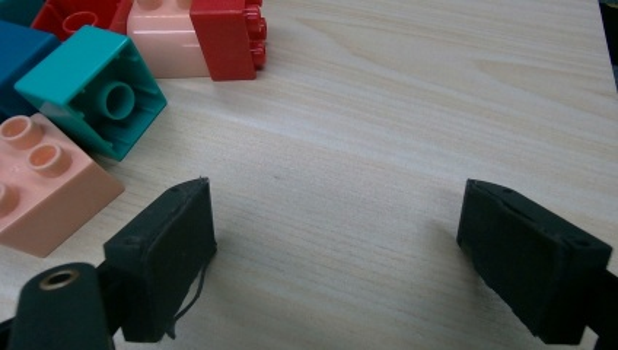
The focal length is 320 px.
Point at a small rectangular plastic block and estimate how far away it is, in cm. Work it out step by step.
Pixel: (91, 86)
Edge pixels: (63, 128), (133, 47)
Apparent size = sqrt((133 - 63)**2 + (128 - 47)**2) = 107 px
Real size ~ 3.6 cm
Distance from the camera = focal length * real size / apparent size = 320 * 3.6 / 107 = 10.8 cm
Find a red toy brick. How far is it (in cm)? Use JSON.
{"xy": [228, 21], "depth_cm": 11.3}
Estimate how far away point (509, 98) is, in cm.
13.3
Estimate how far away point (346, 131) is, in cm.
12.5
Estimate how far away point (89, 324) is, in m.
0.04
